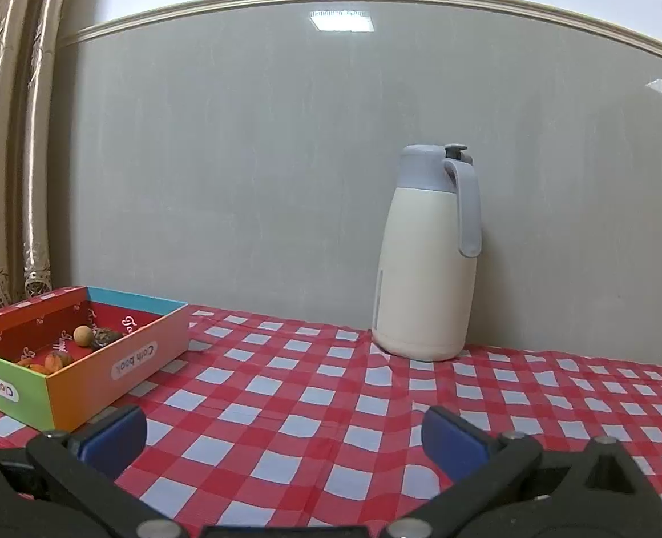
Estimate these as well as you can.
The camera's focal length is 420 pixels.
Measured in 3D, the distance from pixel (404, 55) to pixel (243, 328) is 48 cm.
Measured in 3D, the distance from pixel (253, 494) to pixel (289, 448) is 6 cm.
Between pixel (289, 448) and pixel (253, 494), the nearer to the camera turns out to be pixel (253, 494).
In this image, the depth of pixel (326, 88) is roughly 63 cm.
The vector from pixel (326, 88) to pixel (150, 44) has a length of 36 cm.
